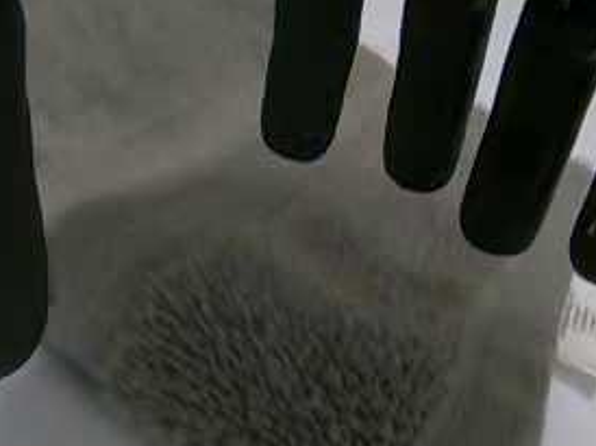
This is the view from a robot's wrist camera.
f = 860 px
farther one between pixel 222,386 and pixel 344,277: Pixel 344,277.
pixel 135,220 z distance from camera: 197 millimetres.
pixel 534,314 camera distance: 241 millimetres.
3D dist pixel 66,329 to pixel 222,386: 33 millimetres.
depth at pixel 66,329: 165 millimetres.
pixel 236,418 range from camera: 168 millimetres.
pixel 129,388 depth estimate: 162 millimetres.
